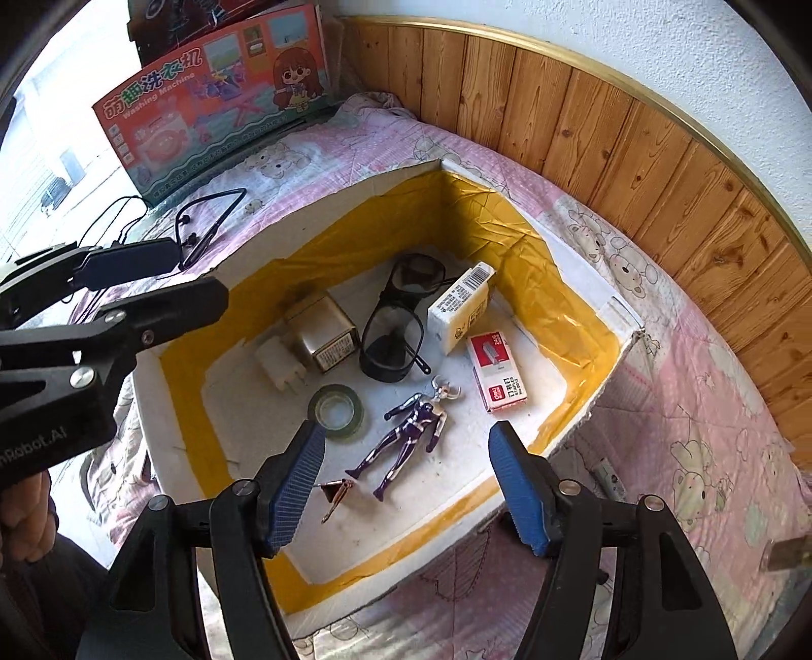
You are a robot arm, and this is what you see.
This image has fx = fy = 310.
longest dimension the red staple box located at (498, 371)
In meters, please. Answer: approximately 0.070 m
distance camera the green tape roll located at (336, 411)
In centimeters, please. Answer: approximately 26.2 cm
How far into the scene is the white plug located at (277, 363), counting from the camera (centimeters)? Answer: approximately 26.4 cm
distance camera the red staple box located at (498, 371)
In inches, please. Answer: approximately 10.5 in
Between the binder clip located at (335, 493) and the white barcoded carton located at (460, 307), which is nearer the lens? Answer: the binder clip
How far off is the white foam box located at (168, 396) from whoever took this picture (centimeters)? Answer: approximately 18.4 cm
